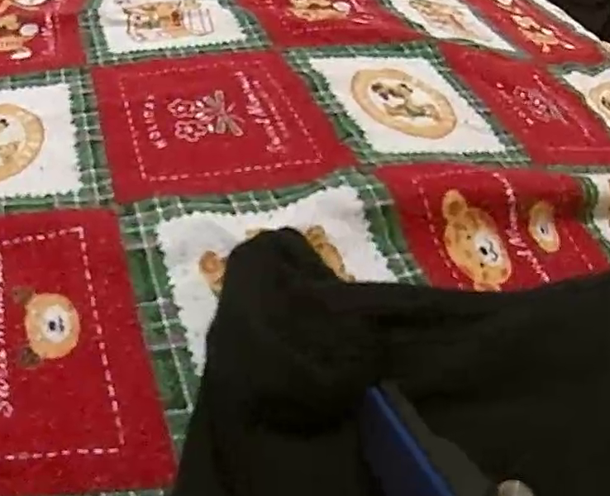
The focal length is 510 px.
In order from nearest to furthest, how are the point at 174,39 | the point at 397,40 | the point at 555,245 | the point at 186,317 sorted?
the point at 186,317
the point at 555,245
the point at 174,39
the point at 397,40

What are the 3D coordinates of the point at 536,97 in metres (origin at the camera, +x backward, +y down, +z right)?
(-0.271, -0.085, 0.143)

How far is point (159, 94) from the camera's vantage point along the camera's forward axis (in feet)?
0.70

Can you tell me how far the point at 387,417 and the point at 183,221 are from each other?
0.10 meters

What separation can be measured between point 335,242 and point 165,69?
124 millimetres

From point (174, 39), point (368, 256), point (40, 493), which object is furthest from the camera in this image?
point (174, 39)

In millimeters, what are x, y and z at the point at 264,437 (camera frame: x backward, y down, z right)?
(-121, 47, -8)

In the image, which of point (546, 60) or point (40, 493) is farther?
point (546, 60)

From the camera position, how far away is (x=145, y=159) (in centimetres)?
18.7

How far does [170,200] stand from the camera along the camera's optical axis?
0.17m

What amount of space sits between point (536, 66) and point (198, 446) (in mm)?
312

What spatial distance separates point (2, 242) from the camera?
0.15 m

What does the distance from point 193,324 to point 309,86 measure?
0.446 ft

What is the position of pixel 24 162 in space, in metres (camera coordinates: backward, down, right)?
(-0.174, -0.034, -0.108)

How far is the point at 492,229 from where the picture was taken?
0.635 ft

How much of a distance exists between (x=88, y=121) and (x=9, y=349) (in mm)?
110

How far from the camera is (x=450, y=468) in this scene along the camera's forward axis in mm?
85

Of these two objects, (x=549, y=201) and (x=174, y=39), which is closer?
(x=549, y=201)

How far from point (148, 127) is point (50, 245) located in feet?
0.23

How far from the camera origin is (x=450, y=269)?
0.18m

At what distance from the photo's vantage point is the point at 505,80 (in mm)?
275

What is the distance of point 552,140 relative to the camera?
0.25 meters

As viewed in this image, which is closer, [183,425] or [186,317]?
[183,425]
